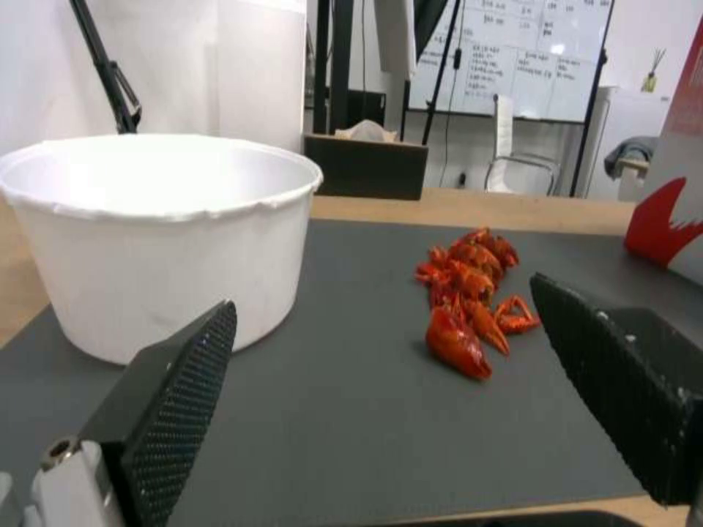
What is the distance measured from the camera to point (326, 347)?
0.287 m

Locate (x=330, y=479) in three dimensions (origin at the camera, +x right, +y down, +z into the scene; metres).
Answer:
(-0.011, 0.087, 0.193)

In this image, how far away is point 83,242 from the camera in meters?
0.200

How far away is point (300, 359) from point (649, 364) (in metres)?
0.226

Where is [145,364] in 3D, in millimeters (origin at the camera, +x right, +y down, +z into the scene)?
(-49, 18, 85)

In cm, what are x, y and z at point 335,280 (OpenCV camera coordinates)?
(-1.6, 1.2, 38.6)

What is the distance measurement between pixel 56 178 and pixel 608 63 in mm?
3466

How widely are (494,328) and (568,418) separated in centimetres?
7.6

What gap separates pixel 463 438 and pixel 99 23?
778mm

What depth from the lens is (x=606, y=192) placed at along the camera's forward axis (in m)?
2.787

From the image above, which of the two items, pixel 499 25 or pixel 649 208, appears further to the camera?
pixel 499 25

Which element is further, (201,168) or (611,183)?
(611,183)

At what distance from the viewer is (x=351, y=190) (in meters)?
0.661

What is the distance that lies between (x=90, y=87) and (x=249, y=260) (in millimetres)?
642

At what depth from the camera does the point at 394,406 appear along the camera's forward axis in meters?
0.239

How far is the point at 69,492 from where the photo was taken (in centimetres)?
6.0

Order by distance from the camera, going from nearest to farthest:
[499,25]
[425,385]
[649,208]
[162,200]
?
[425,385]
[162,200]
[649,208]
[499,25]

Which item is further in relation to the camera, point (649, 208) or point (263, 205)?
point (649, 208)

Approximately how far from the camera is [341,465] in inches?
7.87

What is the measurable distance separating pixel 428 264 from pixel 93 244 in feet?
1.043

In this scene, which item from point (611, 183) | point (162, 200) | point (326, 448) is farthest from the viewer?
point (611, 183)

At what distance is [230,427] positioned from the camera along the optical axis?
0.703 feet

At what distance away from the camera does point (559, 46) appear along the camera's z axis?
2.521 m
